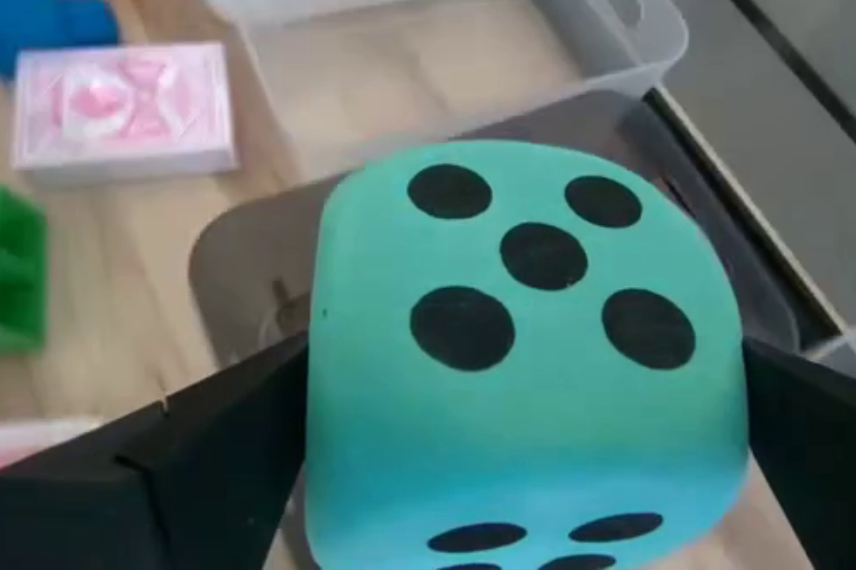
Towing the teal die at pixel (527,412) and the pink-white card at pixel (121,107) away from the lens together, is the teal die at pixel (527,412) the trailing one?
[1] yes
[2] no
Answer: [1]
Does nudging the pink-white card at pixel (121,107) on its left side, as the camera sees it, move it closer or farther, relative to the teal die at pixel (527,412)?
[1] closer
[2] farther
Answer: [1]
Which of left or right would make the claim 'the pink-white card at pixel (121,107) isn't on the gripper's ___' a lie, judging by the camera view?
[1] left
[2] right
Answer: [1]
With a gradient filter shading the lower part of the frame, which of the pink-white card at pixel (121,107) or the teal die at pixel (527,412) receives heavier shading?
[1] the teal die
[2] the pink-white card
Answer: [1]
